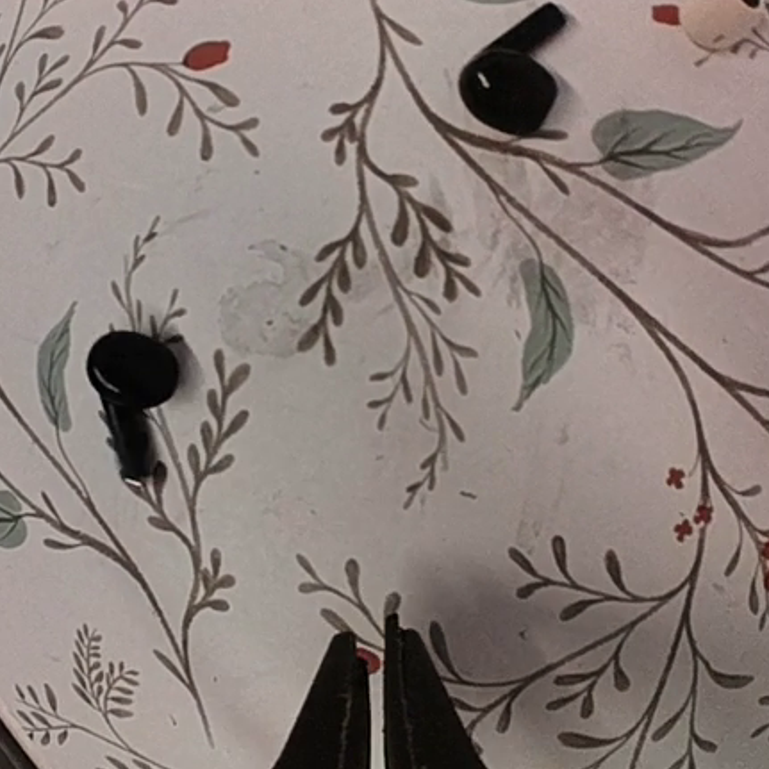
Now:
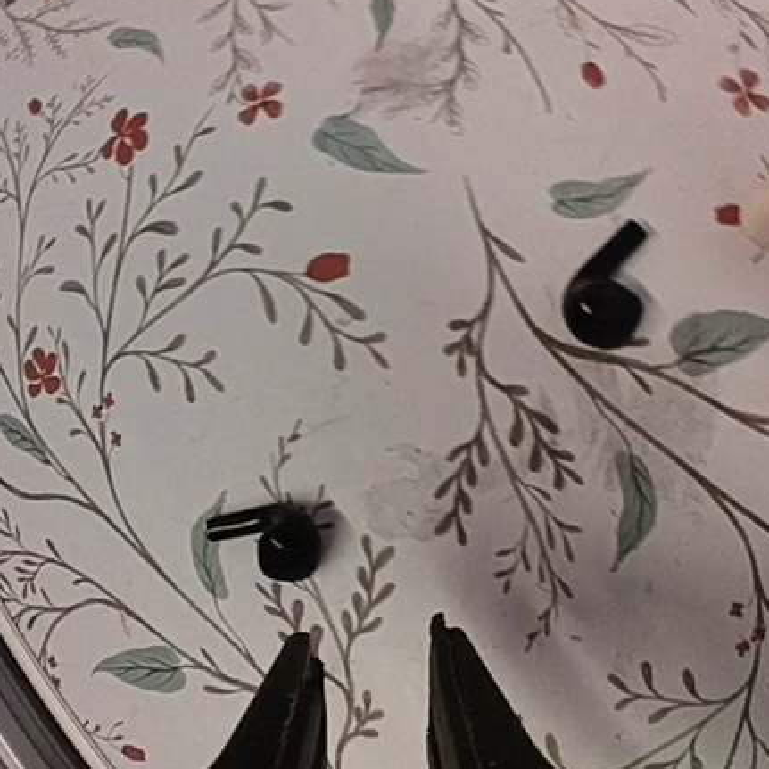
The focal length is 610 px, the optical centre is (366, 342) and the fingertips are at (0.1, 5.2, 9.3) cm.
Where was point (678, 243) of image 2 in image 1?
[606, 36]
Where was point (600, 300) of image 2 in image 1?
[502, 69]
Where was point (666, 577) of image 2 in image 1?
[585, 424]
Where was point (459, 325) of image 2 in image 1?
[341, 109]
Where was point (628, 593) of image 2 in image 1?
[537, 441]
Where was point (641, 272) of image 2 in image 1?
[559, 61]
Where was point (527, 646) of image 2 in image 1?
[407, 502]
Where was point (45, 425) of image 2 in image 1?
out of view
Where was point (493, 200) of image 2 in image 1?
out of view
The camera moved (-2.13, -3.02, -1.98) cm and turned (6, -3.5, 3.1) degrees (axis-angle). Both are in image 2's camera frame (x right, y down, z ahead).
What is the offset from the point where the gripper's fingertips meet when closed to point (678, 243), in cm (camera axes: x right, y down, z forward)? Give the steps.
In image 1: (606, 36)
Lens distortion: too large to triangulate
Depth ≈ 12.9 cm
Right of the camera ≈ 7.3 cm
Down from the camera ≈ -2.3 cm
Offset = (right, down, depth) − fingertips = (7.3, -2.3, 12.9) − (0.1, 5.2, 9.3) = (7.2, -7.5, 3.6) cm
Would the fingertips close on that exact spot? no
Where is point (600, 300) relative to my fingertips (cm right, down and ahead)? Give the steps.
In image 1: (502, 69)
Lens distortion: too large to triangulate
Depth ≈ 12.1 cm
Right of the camera ≈ 4.9 cm
Down from the camera ≈ -0.9 cm
Offset = (right, down, depth) − fingertips = (4.9, -0.9, 12.1) − (0.1, 5.2, 9.3) = (4.8, -6.1, 2.8) cm
Would the fingertips close on that exact spot? no
